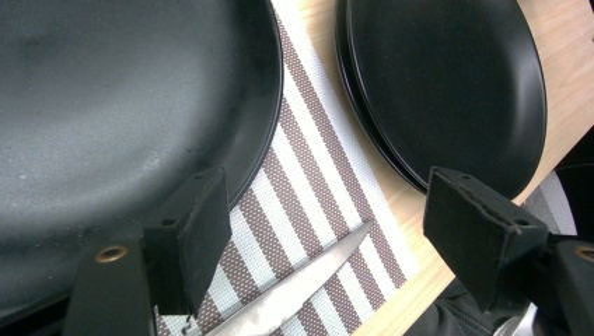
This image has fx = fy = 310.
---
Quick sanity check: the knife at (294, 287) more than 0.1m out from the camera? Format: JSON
{"value": true}
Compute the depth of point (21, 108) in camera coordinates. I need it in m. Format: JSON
{"value_m": 0.123}
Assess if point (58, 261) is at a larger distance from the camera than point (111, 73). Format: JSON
{"value": false}
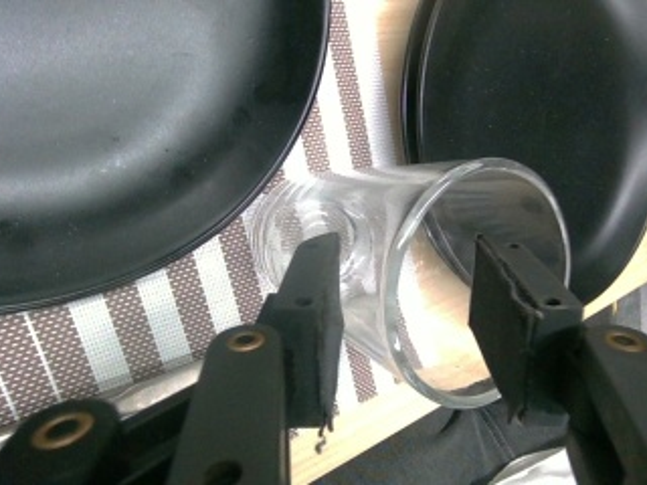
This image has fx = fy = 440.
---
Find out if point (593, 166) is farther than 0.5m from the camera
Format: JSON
{"value": false}
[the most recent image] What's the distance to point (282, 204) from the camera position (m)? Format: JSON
{"value_m": 0.186}
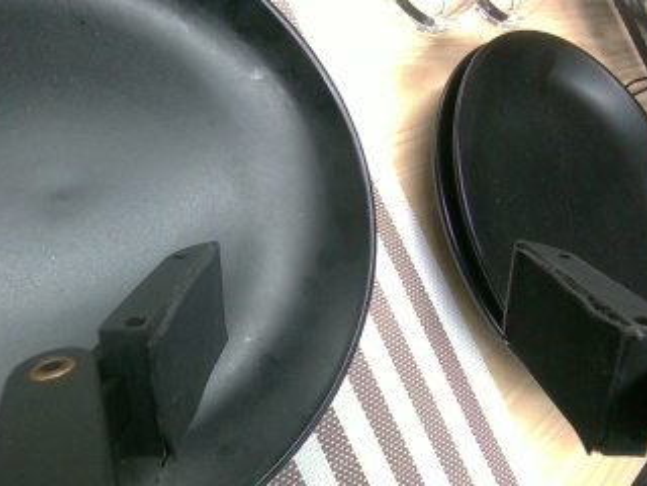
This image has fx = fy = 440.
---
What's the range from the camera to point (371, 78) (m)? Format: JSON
{"value_m": 0.228}
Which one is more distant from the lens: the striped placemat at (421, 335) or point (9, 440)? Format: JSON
{"value": "striped placemat at (421, 335)"}
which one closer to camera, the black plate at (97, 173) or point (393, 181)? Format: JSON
{"value": "black plate at (97, 173)"}
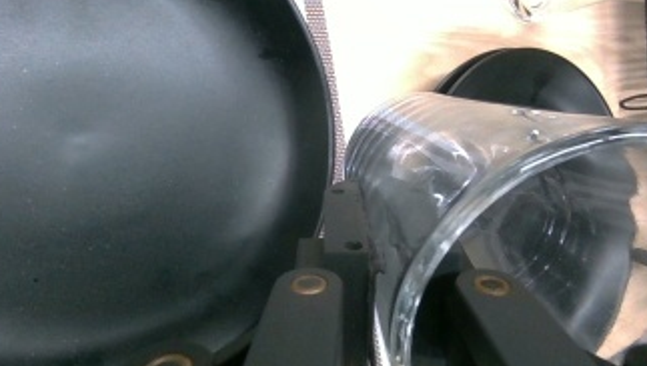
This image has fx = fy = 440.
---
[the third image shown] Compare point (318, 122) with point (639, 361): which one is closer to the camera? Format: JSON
{"value": "point (639, 361)"}
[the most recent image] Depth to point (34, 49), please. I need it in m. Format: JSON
{"value_m": 0.172}
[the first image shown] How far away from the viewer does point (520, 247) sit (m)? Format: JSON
{"value_m": 0.067}
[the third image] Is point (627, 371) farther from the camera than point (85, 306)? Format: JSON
{"value": false}
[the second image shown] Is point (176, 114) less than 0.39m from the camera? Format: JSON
{"value": true}
